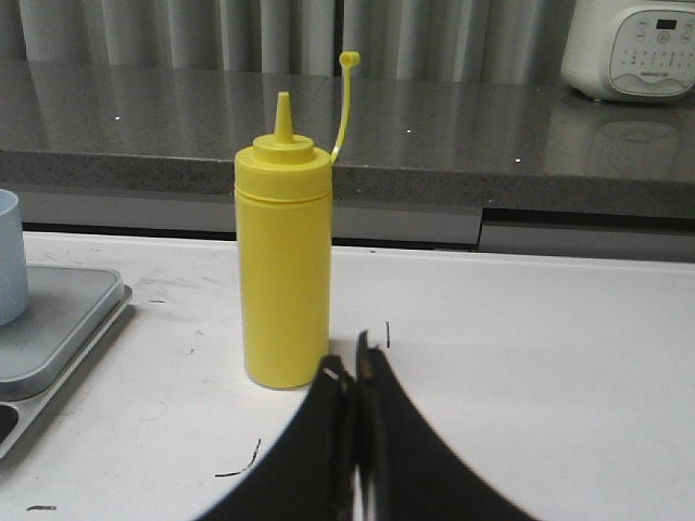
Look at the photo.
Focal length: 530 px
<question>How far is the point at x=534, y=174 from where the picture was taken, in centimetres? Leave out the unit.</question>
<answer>56</answer>
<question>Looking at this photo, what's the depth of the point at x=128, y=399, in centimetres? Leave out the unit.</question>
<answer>37</answer>
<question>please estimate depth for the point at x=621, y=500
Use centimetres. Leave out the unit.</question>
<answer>31</answer>
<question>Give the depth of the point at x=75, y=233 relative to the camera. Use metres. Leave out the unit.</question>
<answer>0.62</answer>
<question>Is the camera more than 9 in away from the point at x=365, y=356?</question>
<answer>no</answer>
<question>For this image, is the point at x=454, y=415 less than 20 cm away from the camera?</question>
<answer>no</answer>
